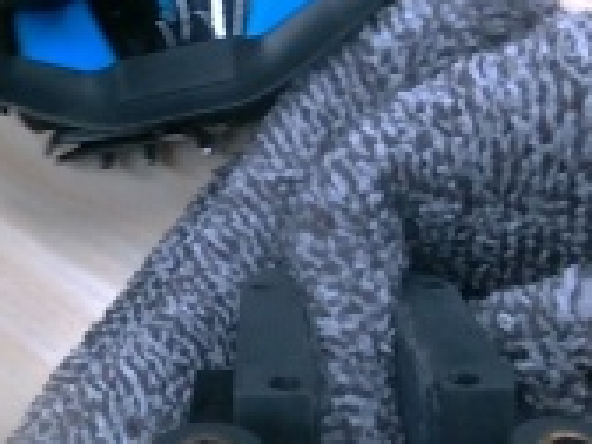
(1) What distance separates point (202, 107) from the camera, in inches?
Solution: 4.3 in
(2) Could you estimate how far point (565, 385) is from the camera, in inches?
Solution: 3.3 in
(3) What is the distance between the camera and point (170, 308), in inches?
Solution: 3.7 in
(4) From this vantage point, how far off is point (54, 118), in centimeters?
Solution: 11.0 cm
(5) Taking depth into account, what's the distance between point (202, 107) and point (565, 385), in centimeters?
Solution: 6.1 cm
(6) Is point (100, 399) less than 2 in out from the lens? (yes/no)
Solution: no
